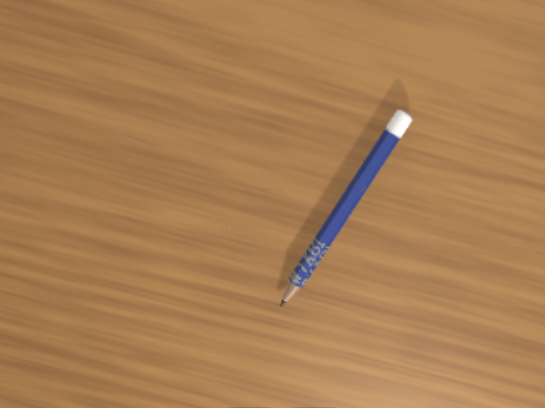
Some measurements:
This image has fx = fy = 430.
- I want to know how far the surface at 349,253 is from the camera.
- 22.6 cm
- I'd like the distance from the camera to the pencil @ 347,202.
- 21.3 cm
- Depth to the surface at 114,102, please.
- 23.1 cm
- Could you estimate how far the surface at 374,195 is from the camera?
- 21.9 cm
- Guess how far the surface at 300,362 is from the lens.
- 24.1 cm
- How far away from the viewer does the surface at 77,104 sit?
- 23.3 cm
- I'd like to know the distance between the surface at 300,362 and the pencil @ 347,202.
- 9.5 cm
